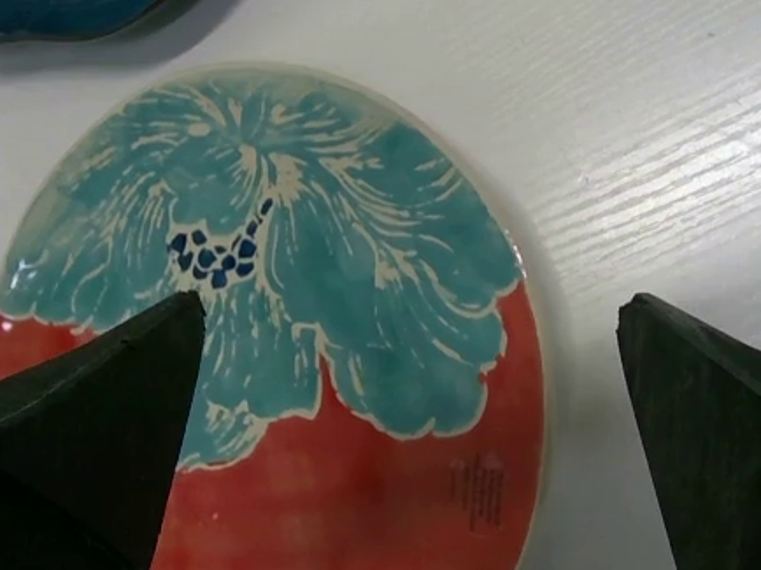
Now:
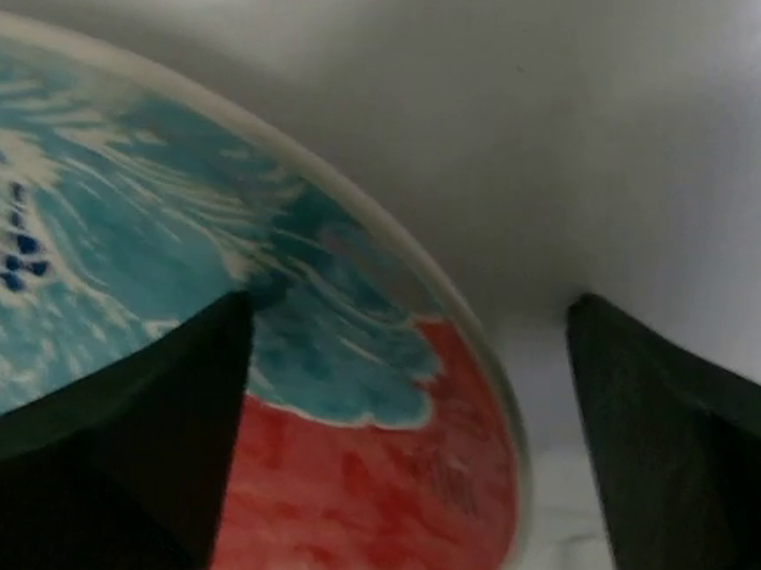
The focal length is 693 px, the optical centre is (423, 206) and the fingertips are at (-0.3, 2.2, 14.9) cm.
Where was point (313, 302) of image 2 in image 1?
[424, 306]
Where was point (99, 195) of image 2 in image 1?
[316, 212]
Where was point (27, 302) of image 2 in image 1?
[218, 298]
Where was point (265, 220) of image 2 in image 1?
[418, 227]
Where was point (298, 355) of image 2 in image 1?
[395, 361]
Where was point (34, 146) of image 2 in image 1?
[299, 171]
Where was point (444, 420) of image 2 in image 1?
[493, 412]
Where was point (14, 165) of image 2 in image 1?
[277, 185]
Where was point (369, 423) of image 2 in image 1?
[428, 432]
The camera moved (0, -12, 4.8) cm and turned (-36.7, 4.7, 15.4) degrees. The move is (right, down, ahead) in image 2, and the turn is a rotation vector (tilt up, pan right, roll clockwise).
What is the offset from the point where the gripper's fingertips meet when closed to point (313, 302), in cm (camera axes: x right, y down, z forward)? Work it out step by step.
Same point in image 1: (424, 306)
Lens distortion: small
With the camera's turn undone = (424, 306) rotated by (36.7, -4.7, -15.4) degrees = (326, -160)
Parallax in y = -160 - 302 = -462 px
Pixels from centre = -160 - 206 = -366 px
Depth = (focal length · move down - pixels from centre · move ahead) / parallax = (693 · (-12) - (-366) · 4.8) / (-462) = (-8316 - (-1756.8)) / (-462) = -6559.2 / (-462) = 14.2 cm
Right of the camera = (x - centre x) · depth / focal length = (313 - 423) · 14.2 / 693 = -2.3 cm
Down from the camera = (y - centre y) · depth / focal length = (302 - 206) · 14.2 / 693 = 2.0 cm
Offset = (right, down, depth) - fingertips = (-2.3, 2.0, 14.2) - (-0.3, 2.2, 14.9) = (-2.0, -0.2, -0.7) cm
Between the fingers? yes
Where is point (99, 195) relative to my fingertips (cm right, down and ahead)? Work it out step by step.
Same point in image 1: (316, 212)
Lens distortion: small
With the camera's turn undone = (316, 212) rotated by (36.7, -4.7, -15.4) degrees = (161, -250)
Parallax in y = -250 - 195 = -445 px
Pixels from centre = -250 - 206 = -456 px
Depth = (focal length · move down - pixels from centre · move ahead) / parallax = (693 · (-12) - (-456) · 4.8) / (-445) = (-8316 - (-2188.8)) / (-445) = -6127.2 / (-445) = 13.8 cm
Right of the camera = (x - centre x) · depth / focal length = (99 - 423) · 13.8 / 693 = -6.5 cm
Down from the camera = (y - centre y) · depth / focal length = (195 - 206) · 13.8 / 693 = -0.2 cm
Offset = (right, down, depth) - fingertips = (-6.5, -0.2, 13.8) - (-0.3, 2.2, 14.9) = (-6.2, -2.4, -1.1) cm
Between the fingers? no
